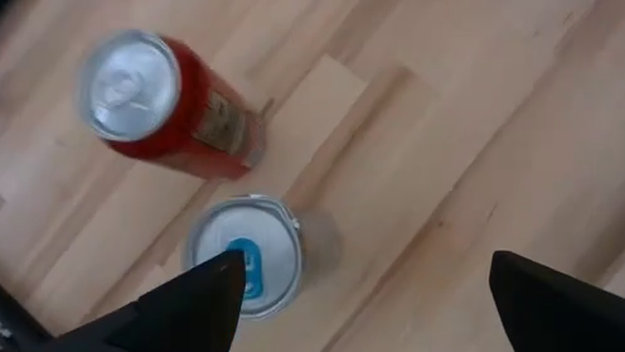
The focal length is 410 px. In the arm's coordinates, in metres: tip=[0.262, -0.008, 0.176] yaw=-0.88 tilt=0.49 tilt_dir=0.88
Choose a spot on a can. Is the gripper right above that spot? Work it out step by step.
Can: pixel (161, 107)
Going straight down, the gripper lands at: (376, 259)
Gap right in the picture ≈ -0.095 m
Gap up in the picture ≈ 0.071 m
Picture right, in the arm's axes = (cos(yaw), sin(yaw)) = (cos(-0.88), sin(-0.88)) = (0.637, -0.771)
Picture up, in the arm's axes = (-sin(yaw), cos(yaw)) = (0.771, 0.637)
Move = gap right × picture right + gap up × picture up = -0.095 × (0.637, -0.771) + 0.071 × (0.771, 0.637) = (-0.006, 0.118) m
Goal = tip + move = (0.262, -0.008) + (-0.006, 0.118) = (0.256, 0.110) m
Distance to move = √((-0.006)² + 0.118²) = 0.118 m
Lined up (within 0.02 m)? 0.118 ≥ 0.02, so no
